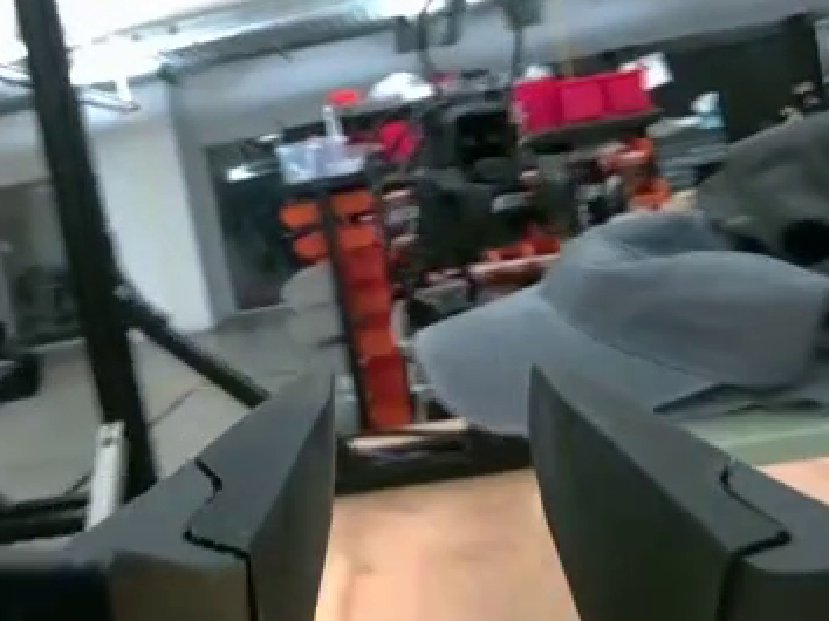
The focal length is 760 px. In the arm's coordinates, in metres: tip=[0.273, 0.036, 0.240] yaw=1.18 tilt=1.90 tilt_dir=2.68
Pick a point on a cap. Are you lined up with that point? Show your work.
Cap: at (661, 317)
Going straight down, the gripper lands: below the picture
Offset right in the picture ~ 0.129 m
Offset up in the picture ~ 0.247 m
Picture right, in the arm's axes = (cos(yaw), sin(yaw)) = (cos(1.18), sin(1.18)) = (0.381, 0.925)
Picture up, in the arm's axes = (-sin(yaw), cos(yaw)) = (-0.925, 0.381)
Move = offset right * picture right + offset up * picture up = 0.129 * (0.381, 0.925) + 0.247 * (-0.925, 0.381) = (-0.179, 0.213) m
Target = tip + move = (0.273, 0.036) + (-0.179, 0.213) = (0.094, 0.249) m
Length of the move = sqrt((-0.179)**2 + 0.213**2) = 0.278 m
Lined up (within 0.02 m)? 0.278 >= 0.02, so no
